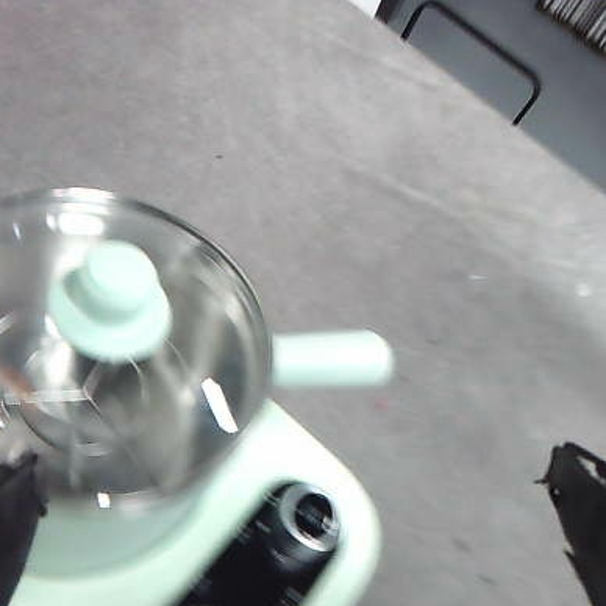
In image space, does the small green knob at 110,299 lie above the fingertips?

yes

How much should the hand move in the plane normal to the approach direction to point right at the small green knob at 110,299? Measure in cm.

left 7.5 centimeters and down 2.6 centimeters

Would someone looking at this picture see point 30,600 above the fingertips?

no

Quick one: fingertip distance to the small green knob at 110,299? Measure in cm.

17.4 centimeters

